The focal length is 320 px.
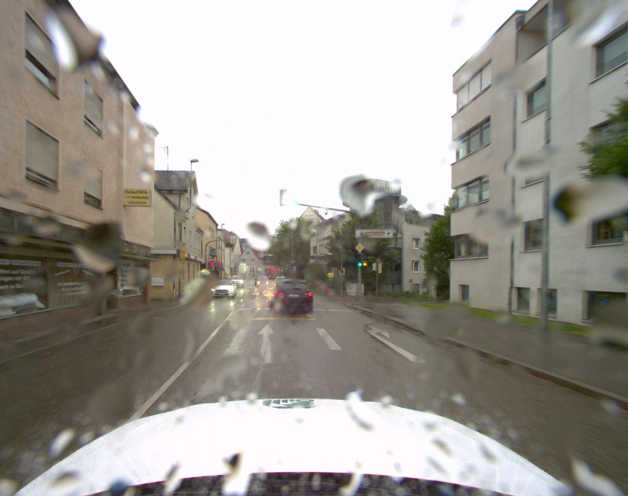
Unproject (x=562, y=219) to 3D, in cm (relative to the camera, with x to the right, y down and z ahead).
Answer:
(963, -103, 1374)

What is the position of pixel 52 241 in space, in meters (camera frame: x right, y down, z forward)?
(-6.92, -0.19, 7.85)

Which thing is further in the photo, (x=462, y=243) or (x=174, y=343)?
(x=462, y=243)

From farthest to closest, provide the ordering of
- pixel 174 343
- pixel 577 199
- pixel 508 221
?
pixel 508 221, pixel 577 199, pixel 174 343

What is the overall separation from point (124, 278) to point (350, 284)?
92.3 ft

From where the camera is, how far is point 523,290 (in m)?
15.7

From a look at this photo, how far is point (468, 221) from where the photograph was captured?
19296 mm

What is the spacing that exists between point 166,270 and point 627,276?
2331cm

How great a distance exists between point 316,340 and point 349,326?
2.84 metres

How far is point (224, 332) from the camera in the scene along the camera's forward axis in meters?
8.74

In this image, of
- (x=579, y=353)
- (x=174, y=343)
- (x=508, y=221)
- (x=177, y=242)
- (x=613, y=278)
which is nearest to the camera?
(x=579, y=353)

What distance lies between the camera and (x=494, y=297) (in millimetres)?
16954

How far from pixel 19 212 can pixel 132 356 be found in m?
4.74

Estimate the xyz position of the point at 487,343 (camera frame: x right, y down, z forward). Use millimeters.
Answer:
(3739, 2100, 7231)

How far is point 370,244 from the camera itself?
1562 inches

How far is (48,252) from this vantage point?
869 cm

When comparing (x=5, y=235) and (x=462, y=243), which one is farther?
(x=462, y=243)

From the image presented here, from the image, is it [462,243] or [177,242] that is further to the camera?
[177,242]

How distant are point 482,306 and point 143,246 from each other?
59.7 feet

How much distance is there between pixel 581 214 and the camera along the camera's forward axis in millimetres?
13019

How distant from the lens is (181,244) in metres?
22.4

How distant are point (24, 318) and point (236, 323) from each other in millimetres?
5789

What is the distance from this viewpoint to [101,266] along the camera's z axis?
453 inches
